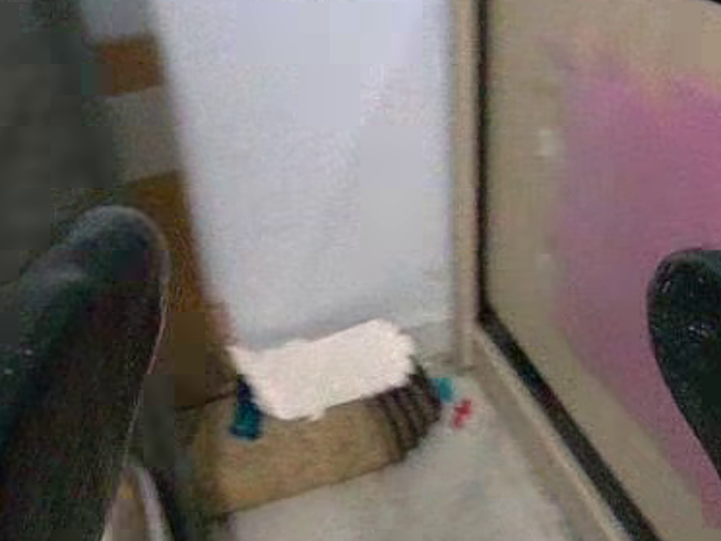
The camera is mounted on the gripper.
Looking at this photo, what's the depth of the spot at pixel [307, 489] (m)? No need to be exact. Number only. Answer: 1.09
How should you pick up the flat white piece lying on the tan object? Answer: Pinch an edge gently and lift slowly.
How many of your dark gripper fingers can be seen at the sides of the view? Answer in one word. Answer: Two
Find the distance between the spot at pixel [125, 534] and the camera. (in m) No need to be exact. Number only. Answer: 0.73
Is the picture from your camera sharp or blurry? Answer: It is blurry, with little fine detail visible.
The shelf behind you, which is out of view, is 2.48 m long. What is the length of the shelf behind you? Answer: The shelf behind you is 2.48 m long.
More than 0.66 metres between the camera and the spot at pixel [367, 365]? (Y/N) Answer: Y
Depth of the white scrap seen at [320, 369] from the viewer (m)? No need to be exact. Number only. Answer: 1.15
